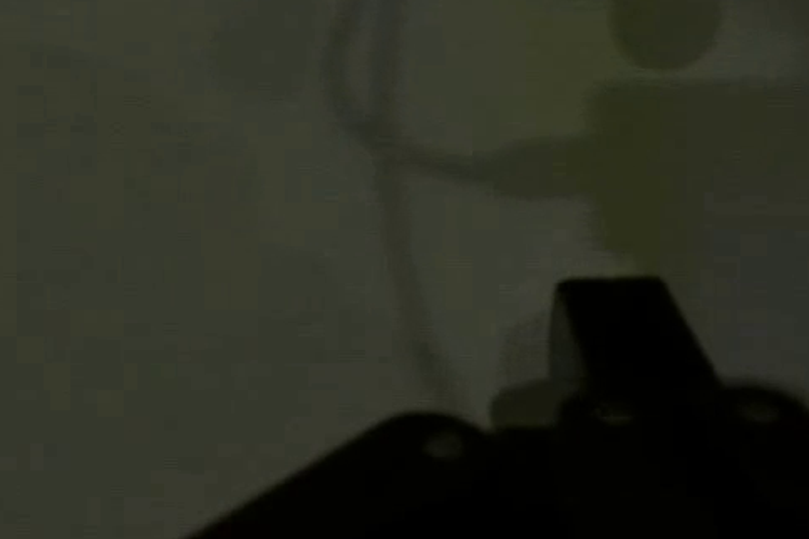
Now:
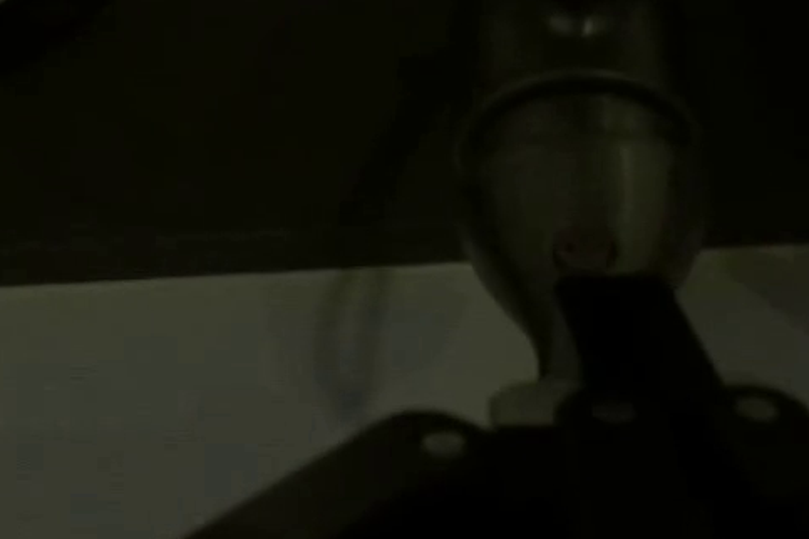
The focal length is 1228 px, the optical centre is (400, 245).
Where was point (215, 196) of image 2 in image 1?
out of view
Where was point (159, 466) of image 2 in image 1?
[176, 28]
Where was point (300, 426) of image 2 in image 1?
out of view
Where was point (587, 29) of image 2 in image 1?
out of view
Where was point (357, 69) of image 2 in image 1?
out of view
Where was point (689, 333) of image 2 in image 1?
on the gripper
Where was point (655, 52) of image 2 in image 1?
out of view
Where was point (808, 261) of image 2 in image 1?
out of view
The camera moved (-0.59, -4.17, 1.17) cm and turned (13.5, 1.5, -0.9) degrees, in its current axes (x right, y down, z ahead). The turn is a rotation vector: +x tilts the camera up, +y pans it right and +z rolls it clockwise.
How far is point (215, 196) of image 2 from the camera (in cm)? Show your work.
In image 1: out of view, so can't triangulate
Depth by eye ≈ 37.1 cm
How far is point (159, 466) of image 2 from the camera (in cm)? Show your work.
In image 1: (176, 28)
Lens distortion: small
Corrected for the turn = (176, 28) rotated by (-13.5, -1.5, 0.9) degrees = (147, 316)
Shift in y = 316 − 466 = -150 px
Pixels from centre = 316 − 245 = 71 px
Depth = (focal length × move down − pixels from centre × move ahead) / shift = (1228 × (-4.17) − 71 × 1.17) / (-150) = (-5120.76 − 83.07) / (-150) = -5203.83 / (-150) = 34.7 cm
